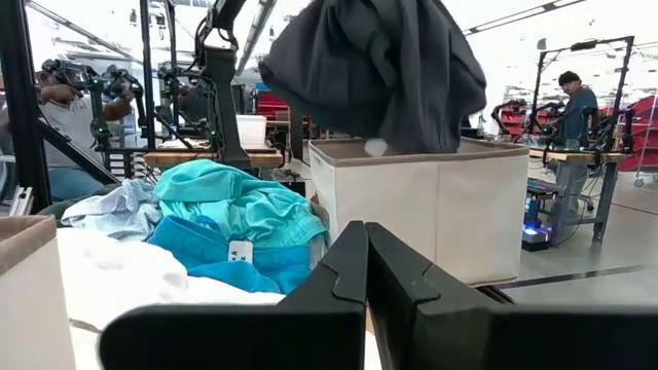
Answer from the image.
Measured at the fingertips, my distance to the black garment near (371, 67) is 0.42 metres.
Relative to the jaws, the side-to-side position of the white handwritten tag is 0.13 metres to the left.
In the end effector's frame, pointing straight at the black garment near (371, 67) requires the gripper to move up.
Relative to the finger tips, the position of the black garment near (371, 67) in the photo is higher.
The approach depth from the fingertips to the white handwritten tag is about 0.30 metres.
